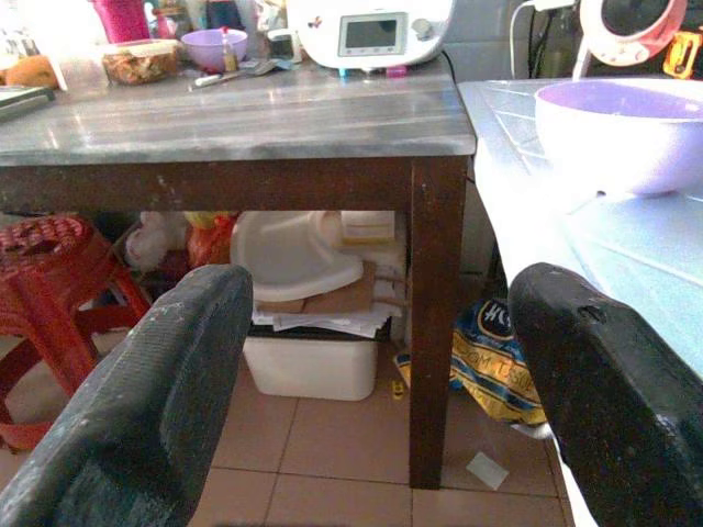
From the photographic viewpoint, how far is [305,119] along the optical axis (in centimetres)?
56.9

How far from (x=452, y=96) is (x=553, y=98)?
0.992 ft

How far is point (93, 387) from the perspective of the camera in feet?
0.195

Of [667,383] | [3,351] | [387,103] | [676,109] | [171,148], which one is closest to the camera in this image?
[667,383]

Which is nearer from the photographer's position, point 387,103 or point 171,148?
point 171,148

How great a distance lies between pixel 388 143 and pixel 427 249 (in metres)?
0.150

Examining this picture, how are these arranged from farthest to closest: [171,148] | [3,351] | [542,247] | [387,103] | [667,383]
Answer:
[3,351], [387,103], [171,148], [542,247], [667,383]

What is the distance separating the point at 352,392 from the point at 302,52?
0.784 meters

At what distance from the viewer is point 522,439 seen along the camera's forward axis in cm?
96.7

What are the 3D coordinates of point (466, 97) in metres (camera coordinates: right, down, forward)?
(0.157, -0.234, 0.641)

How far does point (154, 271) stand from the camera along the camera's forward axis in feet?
3.916

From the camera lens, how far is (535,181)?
347 mm

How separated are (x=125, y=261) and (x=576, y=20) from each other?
1.142 m

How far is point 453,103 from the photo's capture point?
1.967 ft

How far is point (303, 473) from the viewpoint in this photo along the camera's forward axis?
0.920 metres

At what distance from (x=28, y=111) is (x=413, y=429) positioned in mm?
845

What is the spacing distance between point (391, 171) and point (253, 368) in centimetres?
67.9

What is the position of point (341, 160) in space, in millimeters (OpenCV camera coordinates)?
(-18, -114, 513)

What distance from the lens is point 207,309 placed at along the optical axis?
7.5 cm

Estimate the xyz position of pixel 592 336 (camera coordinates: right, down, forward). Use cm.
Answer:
(3.7, 1.2, 7.0)

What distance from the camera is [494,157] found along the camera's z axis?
0.405m

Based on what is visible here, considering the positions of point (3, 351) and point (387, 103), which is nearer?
point (387, 103)
